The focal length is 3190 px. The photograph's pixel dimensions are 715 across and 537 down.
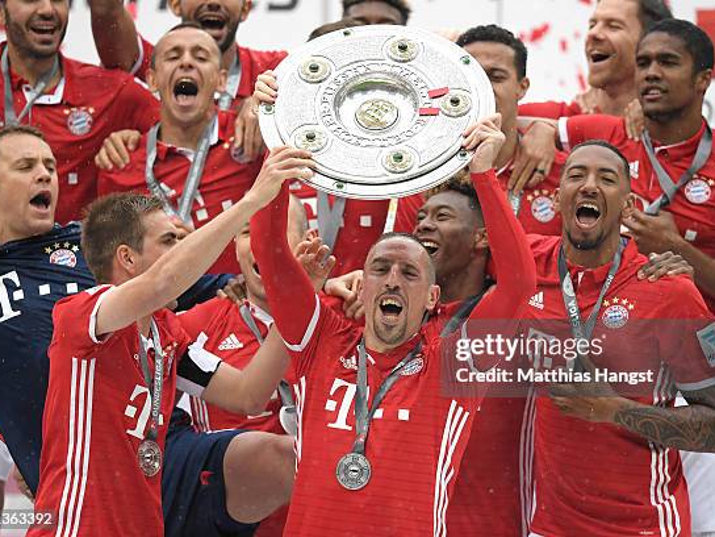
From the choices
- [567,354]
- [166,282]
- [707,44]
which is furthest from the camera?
[707,44]

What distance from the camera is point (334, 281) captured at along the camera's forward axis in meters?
11.7

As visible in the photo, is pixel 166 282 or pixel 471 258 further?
pixel 471 258

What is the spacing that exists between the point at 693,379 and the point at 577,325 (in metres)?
0.46

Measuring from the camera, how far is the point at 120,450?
1027 centimetres

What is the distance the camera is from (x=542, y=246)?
1200 cm

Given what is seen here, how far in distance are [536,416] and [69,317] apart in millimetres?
2282

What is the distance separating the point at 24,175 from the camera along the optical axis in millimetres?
12106

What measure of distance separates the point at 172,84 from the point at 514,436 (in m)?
2.93

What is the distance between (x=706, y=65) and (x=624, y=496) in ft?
9.47

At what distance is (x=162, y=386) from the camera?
10.6m

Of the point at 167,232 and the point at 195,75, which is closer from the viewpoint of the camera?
the point at 167,232

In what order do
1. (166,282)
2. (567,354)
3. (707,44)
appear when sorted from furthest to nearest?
(707,44) → (567,354) → (166,282)

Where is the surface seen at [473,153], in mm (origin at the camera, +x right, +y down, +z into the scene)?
(363, -359, 9952)

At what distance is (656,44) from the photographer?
13480 millimetres

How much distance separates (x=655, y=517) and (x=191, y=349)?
1.73 meters

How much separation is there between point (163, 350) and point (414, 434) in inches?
39.6

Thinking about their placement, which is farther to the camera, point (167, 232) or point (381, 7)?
point (381, 7)

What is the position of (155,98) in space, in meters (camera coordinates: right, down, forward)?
(-0.94, -0.79, 14.85)

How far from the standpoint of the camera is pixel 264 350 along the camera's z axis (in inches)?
435

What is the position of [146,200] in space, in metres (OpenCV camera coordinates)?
(-0.73, -0.23, 10.97)

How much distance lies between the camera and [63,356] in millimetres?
10206

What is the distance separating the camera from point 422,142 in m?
9.98
